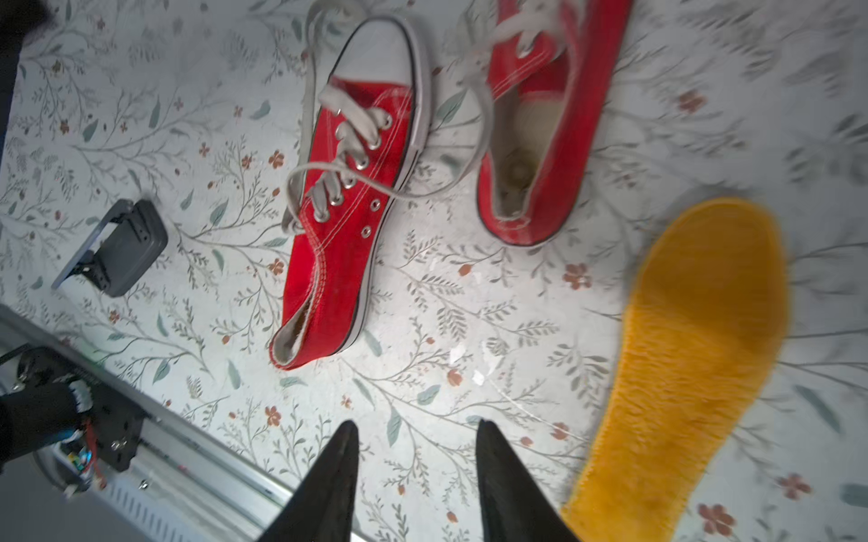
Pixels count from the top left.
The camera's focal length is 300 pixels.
Suppose the image is rotated so its right edge becomes the top edge. Would the shoe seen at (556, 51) be below or above the yellow fuzzy insole?
(A) below (B) above
A
Right or left: which direction should I push the yellow fuzzy insole to close its gap with the photo's centre line?
(A) left (B) right
A
After turning the picture upside down, would the shoe end up nearer the bottom edge than the yellow fuzzy insole?
(A) yes (B) no
A
After mirroring the image top-to-bottom, on which side of the gripper, left or right, would the shoe sit?
(A) right (B) left
A
If someone viewed this photo upside down, would the yellow fuzzy insole look higher than the shoe to them?
(A) no (B) yes
B
